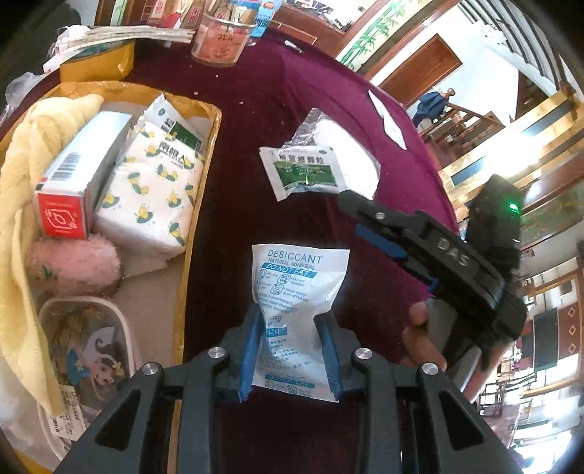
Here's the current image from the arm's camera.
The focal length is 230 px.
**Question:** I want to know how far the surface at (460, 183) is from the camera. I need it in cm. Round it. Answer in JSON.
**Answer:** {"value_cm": 160}

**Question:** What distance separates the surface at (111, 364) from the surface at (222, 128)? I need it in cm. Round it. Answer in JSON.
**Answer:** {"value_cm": 22}

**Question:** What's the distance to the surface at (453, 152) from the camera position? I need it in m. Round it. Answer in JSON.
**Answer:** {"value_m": 2.37}

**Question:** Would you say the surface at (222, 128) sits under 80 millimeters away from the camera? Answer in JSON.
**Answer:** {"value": false}

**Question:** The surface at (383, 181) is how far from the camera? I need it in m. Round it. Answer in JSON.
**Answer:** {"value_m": 0.32}

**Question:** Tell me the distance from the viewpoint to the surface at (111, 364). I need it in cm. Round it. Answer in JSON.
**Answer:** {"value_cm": 7}

